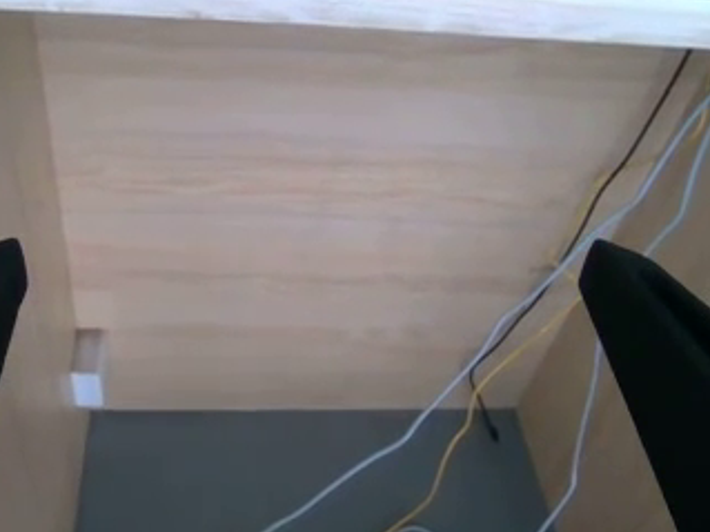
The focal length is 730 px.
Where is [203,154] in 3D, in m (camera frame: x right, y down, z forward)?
(-0.180, -0.128, 0.851)

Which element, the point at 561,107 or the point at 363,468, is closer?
the point at 561,107

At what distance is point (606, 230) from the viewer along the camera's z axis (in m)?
1.052

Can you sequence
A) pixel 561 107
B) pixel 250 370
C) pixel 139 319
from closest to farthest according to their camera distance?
pixel 561 107, pixel 139 319, pixel 250 370

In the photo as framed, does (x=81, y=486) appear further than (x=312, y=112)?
Yes

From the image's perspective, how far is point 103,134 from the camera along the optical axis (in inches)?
31.59

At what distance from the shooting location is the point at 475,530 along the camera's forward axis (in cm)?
115.9

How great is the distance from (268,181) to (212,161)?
0.248 feet

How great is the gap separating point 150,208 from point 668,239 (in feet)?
2.117

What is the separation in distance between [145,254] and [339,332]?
0.332 metres

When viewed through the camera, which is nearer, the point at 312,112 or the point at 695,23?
the point at 695,23

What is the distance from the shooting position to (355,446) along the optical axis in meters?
1.208

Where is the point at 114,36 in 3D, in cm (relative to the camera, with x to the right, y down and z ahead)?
(-24.6, -23.3, 72.9)

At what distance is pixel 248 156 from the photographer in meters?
0.867

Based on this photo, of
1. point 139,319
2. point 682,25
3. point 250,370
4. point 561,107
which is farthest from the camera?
point 250,370

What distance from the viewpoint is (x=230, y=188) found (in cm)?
89.3

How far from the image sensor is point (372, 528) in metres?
1.125

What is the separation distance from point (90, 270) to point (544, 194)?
606 mm

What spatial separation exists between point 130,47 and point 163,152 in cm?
13.4

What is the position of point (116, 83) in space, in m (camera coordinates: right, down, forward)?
(-0.256, -0.194, 0.765)

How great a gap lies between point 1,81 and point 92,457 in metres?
0.697

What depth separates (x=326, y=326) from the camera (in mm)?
1105

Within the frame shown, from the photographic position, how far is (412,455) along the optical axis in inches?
47.96
